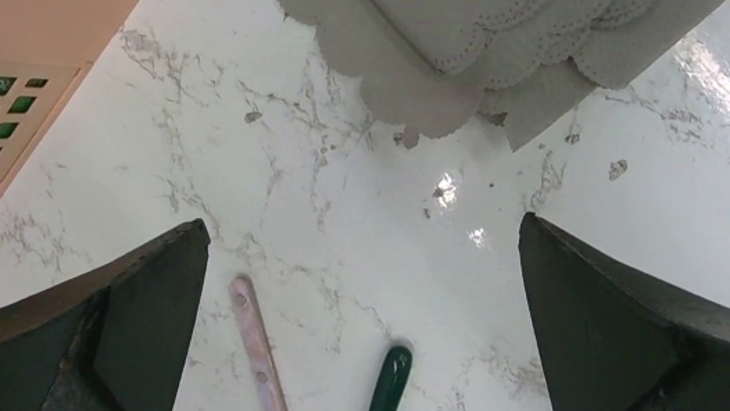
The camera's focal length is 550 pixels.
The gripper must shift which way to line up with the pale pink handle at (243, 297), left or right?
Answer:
Left, no doubt.
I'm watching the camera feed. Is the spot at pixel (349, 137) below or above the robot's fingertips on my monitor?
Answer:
In the shot, the spot at pixel (349, 137) is above the robot's fingertips.
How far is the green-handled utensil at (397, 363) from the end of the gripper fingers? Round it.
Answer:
16 centimeters away.
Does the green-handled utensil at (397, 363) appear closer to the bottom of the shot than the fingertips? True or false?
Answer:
True.
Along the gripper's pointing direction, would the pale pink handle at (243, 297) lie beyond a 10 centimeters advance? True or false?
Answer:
false
